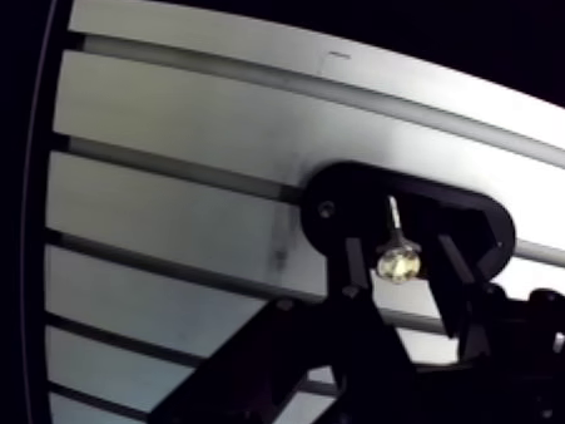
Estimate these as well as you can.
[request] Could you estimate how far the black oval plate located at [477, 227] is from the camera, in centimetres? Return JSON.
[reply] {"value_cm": 20.7}
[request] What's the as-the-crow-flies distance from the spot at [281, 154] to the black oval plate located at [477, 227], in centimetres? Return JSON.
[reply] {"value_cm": 9.6}
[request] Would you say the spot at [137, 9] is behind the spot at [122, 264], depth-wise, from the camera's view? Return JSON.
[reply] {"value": false}
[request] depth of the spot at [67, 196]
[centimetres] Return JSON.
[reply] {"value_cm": 22.5}
